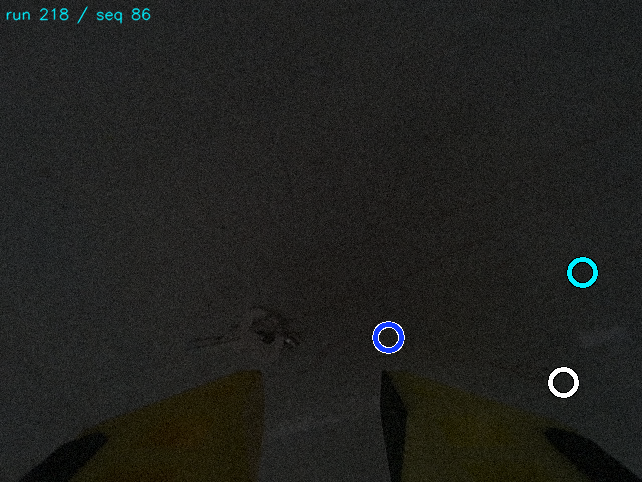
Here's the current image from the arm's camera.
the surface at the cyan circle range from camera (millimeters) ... 89
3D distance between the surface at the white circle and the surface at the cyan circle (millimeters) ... 28
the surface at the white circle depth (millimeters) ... 96
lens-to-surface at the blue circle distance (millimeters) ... 105
